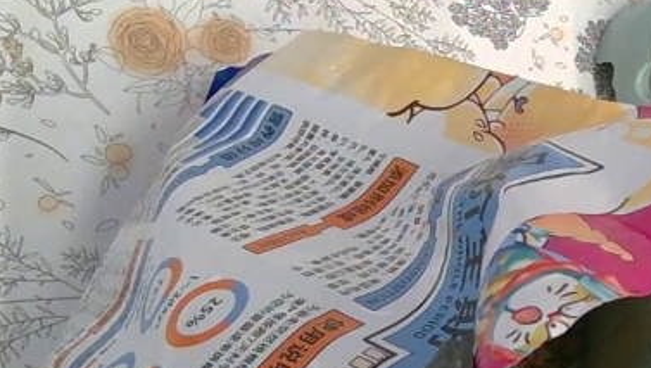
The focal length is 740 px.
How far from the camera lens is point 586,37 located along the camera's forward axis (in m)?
0.510

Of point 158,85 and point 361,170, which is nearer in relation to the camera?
point 361,170

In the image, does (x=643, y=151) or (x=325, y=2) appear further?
(x=325, y=2)

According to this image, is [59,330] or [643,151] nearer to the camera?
[643,151]

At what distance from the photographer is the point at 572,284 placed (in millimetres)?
132

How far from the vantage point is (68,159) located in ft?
1.386

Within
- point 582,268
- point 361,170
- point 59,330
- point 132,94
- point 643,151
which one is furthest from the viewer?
point 132,94

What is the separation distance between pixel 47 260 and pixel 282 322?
0.255 m

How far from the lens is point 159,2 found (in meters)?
0.453

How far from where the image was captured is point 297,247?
210 millimetres

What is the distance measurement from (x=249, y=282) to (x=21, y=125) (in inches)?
10.10

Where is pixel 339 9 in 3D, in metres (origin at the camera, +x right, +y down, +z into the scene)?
(0.011, -0.106, 0.475)

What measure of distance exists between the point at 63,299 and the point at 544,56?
1.082ft

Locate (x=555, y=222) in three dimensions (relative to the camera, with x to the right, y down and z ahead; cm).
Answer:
(4.8, 0.8, 15.0)

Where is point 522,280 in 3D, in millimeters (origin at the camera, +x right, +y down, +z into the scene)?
(37, 18, 135)

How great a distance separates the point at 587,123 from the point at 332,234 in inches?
2.95

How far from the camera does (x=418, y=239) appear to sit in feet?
0.597

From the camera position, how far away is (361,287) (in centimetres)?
18.0

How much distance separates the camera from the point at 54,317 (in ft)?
1.317

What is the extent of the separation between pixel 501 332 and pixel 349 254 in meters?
0.073

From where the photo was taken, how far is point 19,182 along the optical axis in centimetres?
41.5

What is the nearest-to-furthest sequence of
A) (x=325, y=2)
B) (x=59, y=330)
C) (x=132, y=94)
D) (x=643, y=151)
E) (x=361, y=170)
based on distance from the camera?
(x=643, y=151) → (x=361, y=170) → (x=59, y=330) → (x=132, y=94) → (x=325, y=2)

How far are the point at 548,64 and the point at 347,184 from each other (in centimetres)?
32.1
